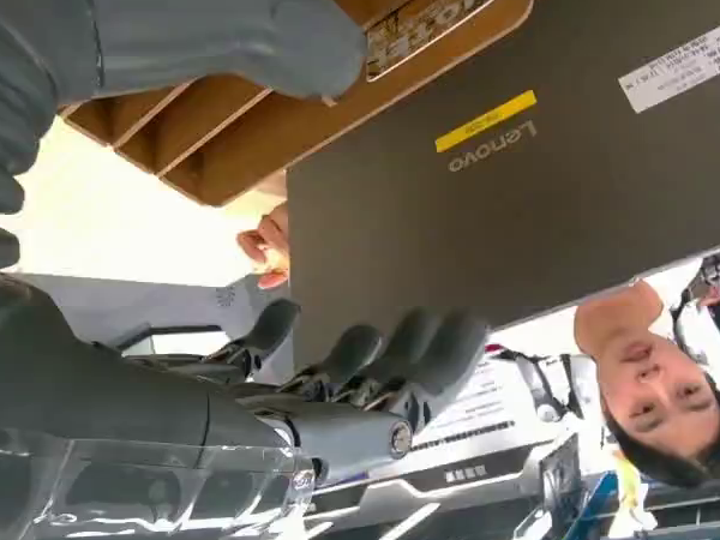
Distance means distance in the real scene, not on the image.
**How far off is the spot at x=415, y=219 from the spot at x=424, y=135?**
0.066 metres.

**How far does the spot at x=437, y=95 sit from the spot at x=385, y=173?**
0.067 metres.

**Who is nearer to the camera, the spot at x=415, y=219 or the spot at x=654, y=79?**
The spot at x=654, y=79.

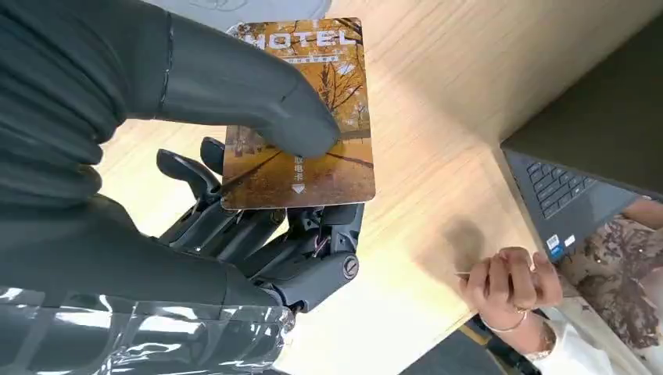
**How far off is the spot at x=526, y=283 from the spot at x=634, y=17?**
0.261 metres.

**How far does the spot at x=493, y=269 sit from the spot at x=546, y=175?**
0.116 metres.

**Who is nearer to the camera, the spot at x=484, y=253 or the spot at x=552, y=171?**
The spot at x=552, y=171.

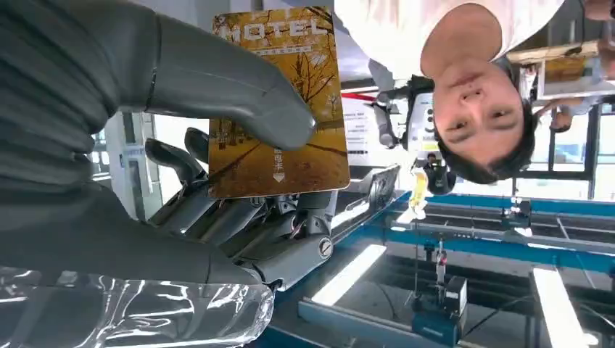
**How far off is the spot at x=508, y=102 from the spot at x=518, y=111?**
0.024 metres.

